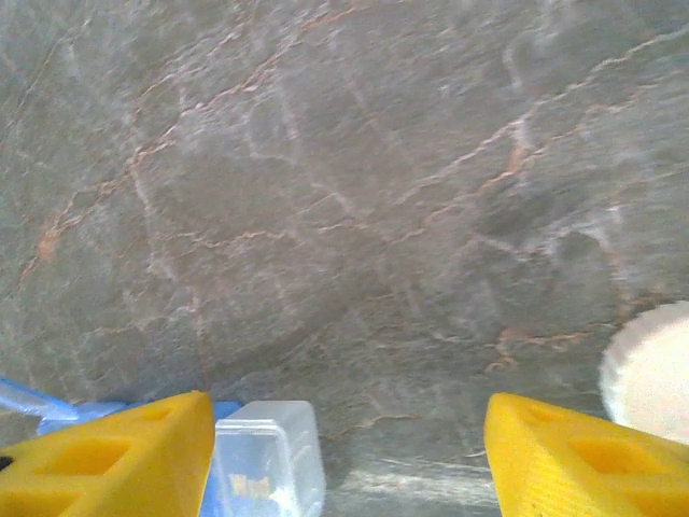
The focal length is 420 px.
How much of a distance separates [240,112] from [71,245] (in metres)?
0.101

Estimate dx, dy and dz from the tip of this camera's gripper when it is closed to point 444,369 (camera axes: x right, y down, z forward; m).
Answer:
(0.028, -0.001, 0.031)

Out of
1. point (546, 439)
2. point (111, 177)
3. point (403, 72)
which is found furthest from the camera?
point (111, 177)

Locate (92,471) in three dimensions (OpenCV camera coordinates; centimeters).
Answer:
(-4.4, 3.7, 7.1)

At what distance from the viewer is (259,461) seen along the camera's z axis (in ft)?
0.394

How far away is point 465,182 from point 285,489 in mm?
101

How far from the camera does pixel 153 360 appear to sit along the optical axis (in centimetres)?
16.7

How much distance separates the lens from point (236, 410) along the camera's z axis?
13.8 centimetres

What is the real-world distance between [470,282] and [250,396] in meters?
0.088

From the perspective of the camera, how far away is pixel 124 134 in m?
0.164

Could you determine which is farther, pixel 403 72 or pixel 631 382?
pixel 403 72

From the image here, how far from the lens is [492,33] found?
112 millimetres

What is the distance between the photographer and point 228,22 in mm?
142

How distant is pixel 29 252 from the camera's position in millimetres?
191

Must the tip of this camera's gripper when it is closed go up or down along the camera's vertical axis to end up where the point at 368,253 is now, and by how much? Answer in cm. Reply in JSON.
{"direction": "up", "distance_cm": 3.6}

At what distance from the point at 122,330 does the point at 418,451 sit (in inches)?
4.98

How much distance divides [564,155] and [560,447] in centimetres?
7.3

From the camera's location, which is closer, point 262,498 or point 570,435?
point 570,435

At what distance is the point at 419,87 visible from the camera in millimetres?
120

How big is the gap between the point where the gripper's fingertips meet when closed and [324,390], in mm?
48

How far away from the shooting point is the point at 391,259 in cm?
12.8

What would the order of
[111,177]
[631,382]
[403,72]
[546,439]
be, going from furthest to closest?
1. [111,177]
2. [403,72]
3. [631,382]
4. [546,439]

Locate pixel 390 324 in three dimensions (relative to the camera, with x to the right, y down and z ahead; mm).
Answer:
(13, 21, 129)

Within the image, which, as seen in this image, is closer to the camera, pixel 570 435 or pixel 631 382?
pixel 570 435

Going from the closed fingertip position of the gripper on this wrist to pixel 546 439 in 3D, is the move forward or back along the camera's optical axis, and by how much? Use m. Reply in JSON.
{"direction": "back", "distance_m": 0.024}

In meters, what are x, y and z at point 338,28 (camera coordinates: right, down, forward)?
(-0.003, -0.069, 0.128)

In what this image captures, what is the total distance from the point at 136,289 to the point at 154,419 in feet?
0.342
